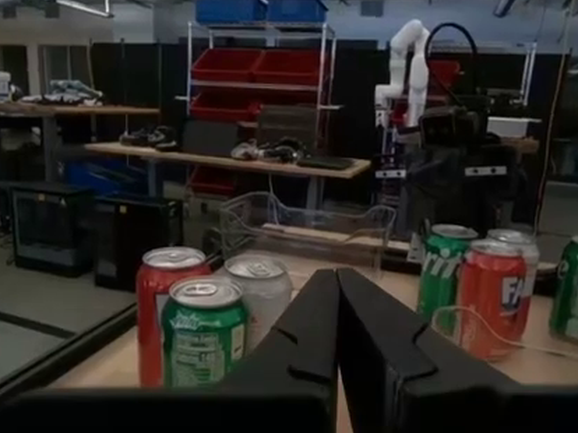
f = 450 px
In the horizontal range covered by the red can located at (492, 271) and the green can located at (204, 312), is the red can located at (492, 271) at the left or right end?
right
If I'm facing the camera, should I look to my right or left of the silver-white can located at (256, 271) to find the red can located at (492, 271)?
left
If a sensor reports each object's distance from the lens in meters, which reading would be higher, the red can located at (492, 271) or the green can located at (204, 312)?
the red can
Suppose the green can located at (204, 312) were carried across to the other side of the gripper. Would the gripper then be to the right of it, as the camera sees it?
no
